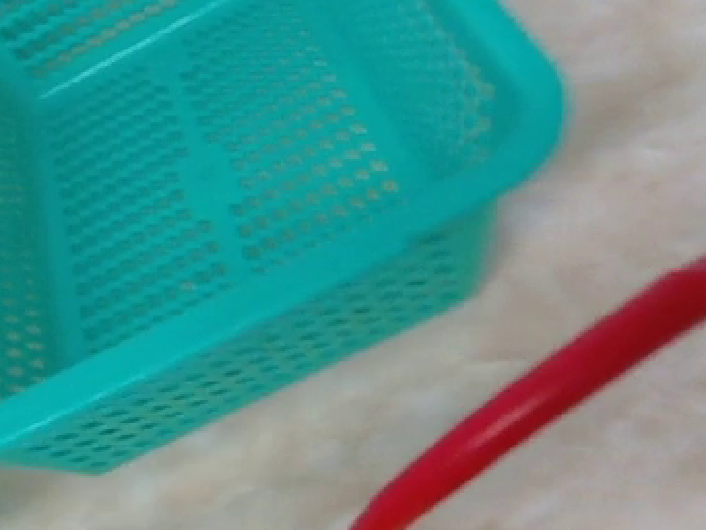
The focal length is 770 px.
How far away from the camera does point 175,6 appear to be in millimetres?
488

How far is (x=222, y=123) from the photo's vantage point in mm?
428

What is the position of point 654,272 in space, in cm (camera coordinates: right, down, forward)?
(11.6, 0.3, 30.2)

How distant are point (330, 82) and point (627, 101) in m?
0.151

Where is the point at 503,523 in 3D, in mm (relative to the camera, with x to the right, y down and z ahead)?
(53, 91, 265)

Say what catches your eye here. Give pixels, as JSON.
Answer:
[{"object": "red cable", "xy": [561, 379]}]

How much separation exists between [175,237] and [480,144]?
17.7 cm

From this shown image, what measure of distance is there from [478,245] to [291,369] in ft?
0.287

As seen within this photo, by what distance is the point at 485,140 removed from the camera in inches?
10.70

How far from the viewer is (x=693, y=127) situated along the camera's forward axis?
33.3 cm

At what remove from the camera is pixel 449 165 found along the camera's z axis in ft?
1.075

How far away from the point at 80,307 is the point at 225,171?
0.103 m

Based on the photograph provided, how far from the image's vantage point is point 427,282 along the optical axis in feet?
0.916

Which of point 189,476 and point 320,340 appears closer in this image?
point 320,340

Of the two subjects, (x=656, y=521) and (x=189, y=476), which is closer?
(x=656, y=521)

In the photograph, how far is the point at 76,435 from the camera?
26.8 centimetres

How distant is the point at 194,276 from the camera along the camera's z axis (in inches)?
14.55

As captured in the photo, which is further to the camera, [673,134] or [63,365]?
[63,365]
